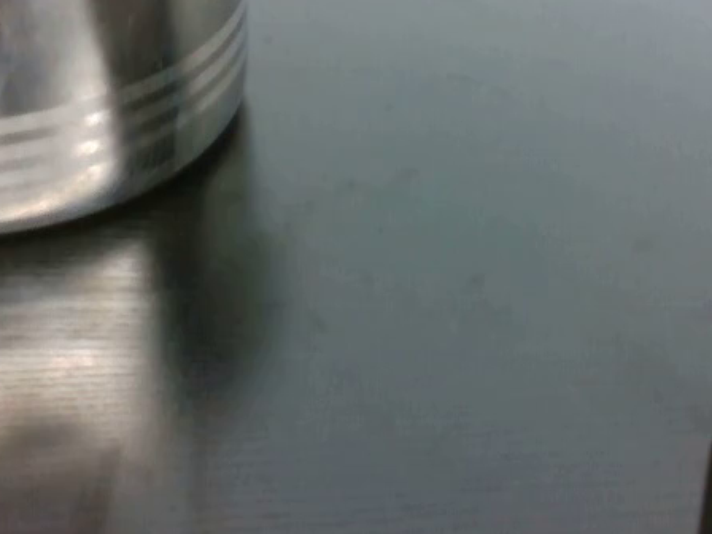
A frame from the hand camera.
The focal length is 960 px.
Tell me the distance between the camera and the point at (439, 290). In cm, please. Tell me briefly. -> 33.3cm or so.
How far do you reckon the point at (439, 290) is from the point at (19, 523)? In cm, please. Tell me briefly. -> Straight line: 15.0cm.
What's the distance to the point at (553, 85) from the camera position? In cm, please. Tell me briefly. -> About 43.8cm from the camera.
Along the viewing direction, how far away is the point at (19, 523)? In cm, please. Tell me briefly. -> Maybe 26.2cm.
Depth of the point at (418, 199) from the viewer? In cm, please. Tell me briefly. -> That's 37.1cm.
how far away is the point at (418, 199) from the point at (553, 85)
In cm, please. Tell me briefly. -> That's roughly 11.1cm.
